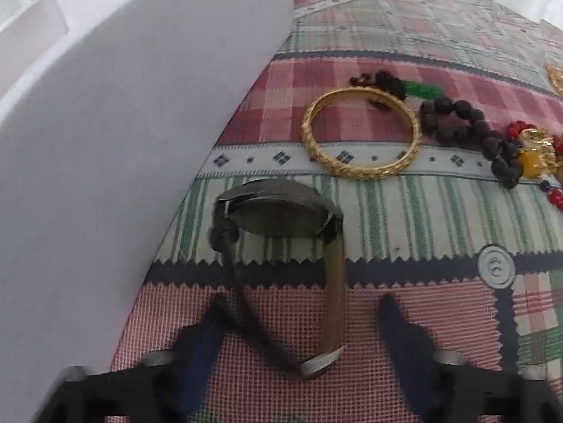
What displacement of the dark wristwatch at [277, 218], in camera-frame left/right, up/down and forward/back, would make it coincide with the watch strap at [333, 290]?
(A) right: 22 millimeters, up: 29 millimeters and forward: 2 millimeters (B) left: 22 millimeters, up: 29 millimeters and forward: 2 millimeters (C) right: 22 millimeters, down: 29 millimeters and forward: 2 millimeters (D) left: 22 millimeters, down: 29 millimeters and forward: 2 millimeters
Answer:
(C)
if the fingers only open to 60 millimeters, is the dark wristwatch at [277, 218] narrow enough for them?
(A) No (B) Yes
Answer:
(B)
